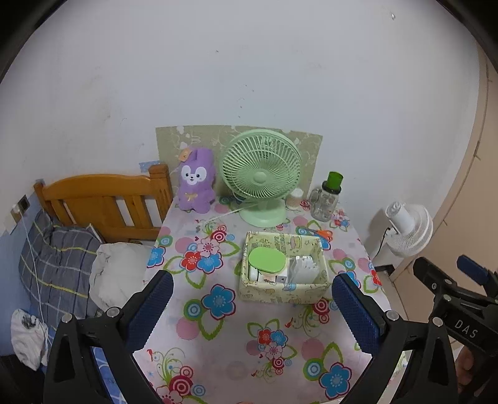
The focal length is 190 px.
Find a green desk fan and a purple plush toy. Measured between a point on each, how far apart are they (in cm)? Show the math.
Green desk fan: pixel (260, 164), depth ≈ 45.0 cm
Purple plush toy: pixel (196, 194), depth ≈ 63.1 cm
Offset in the image plane ≈ 21.5 cm
Depth offset = 63.1 − 45.0 = 18.1 cm
Total distance = √(offset in the image plane² + depth offset²) = √(21.5² + 18.1²) = 28.1 cm
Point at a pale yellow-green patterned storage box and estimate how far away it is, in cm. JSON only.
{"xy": [270, 292], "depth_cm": 39.0}
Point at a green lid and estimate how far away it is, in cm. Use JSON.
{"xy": [334, 180], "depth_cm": 58.9}
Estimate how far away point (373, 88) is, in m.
0.48
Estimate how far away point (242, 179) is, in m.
0.49
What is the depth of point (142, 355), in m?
0.30
